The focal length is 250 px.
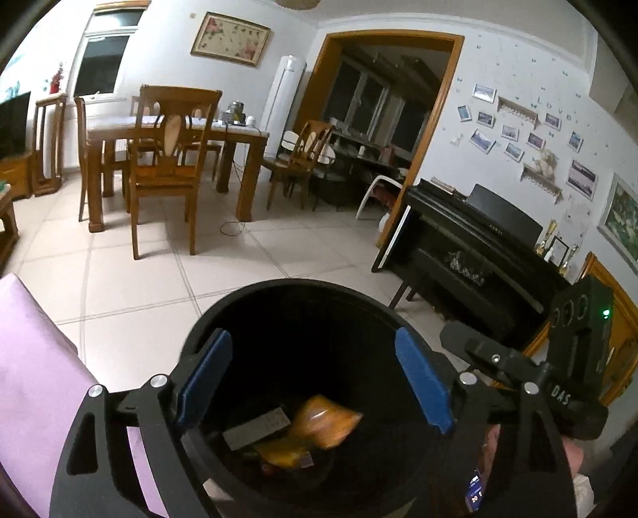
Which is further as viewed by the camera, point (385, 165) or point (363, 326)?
point (385, 165)

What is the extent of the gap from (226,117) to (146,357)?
6.586 ft

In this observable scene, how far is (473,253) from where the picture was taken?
1318 millimetres

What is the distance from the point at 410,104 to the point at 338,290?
17.238 ft

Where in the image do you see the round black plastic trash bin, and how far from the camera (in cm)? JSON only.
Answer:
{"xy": [303, 318], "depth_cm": 31.4}

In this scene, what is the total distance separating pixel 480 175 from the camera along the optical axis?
1.49 meters

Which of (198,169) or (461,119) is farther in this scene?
(461,119)

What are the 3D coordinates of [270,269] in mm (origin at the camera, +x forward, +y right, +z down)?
(1601, -285, 14)

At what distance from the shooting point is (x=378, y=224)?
3.07 m

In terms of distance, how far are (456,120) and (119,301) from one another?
8.732 ft

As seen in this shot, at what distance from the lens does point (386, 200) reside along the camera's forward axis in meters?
2.77

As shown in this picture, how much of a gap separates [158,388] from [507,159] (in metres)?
2.11

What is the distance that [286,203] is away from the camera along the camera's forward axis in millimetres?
2690

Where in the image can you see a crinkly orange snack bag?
(325, 424)

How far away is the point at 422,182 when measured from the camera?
63.22 inches

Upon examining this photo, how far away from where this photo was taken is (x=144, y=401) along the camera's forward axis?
0.178 ft

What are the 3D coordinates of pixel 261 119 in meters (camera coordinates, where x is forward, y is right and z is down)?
(2.974, -0.736, -2.077)

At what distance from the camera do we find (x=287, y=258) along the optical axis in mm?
1776

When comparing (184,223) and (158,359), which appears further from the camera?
(184,223)
